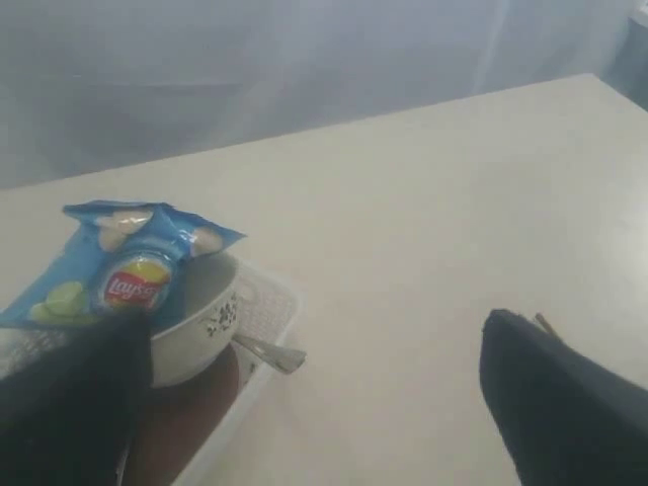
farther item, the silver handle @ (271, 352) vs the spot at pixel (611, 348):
the spot at pixel (611, 348)
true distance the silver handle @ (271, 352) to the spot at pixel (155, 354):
79 millimeters
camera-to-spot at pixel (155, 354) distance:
311 millimeters
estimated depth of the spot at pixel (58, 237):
524 millimeters
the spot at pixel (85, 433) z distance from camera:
89 millimeters
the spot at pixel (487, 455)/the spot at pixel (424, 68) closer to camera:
the spot at pixel (487, 455)
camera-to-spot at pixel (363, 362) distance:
460 millimeters
